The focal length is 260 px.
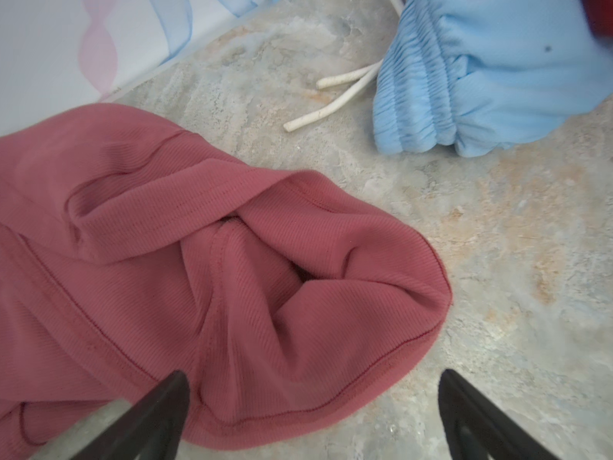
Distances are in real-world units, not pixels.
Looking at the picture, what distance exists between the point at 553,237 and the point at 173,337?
0.230m

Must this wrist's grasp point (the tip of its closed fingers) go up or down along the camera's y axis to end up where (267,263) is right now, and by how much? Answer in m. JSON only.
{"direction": "up", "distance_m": 0.036}

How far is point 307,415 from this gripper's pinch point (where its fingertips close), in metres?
0.042

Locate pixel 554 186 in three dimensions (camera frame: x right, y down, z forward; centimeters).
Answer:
(16.1, -2.6, 16.2)

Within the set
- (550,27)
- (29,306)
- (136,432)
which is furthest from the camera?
(29,306)

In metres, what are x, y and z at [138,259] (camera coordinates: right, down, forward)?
(-0.095, 0.016, 0.149)

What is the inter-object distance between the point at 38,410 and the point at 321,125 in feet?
0.772

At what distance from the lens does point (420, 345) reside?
127 millimetres

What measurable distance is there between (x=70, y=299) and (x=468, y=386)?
0.644 feet

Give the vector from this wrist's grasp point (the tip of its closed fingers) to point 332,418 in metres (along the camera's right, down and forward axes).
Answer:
(0.011, 0.033, 0.031)

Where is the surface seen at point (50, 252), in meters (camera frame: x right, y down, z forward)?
(-0.149, 0.012, 0.154)

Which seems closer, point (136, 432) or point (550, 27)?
point (136, 432)

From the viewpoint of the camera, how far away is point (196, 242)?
0.477 ft

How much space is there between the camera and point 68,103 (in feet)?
0.744

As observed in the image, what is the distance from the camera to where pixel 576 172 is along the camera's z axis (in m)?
0.163

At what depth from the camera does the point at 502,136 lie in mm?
137

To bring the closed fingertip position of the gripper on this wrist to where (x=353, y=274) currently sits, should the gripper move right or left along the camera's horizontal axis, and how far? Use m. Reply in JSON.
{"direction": "right", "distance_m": 0.022}

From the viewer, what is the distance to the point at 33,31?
7.38 inches

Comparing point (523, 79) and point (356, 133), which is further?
point (356, 133)

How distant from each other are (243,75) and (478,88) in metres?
0.166

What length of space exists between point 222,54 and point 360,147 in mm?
139

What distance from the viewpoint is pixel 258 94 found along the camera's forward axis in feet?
0.665

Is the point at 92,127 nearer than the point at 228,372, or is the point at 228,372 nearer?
the point at 228,372

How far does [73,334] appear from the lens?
0.144 m

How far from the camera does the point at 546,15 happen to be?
122 millimetres

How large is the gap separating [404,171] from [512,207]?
0.232 feet

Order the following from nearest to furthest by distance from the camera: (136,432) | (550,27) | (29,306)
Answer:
(136,432) → (550,27) → (29,306)
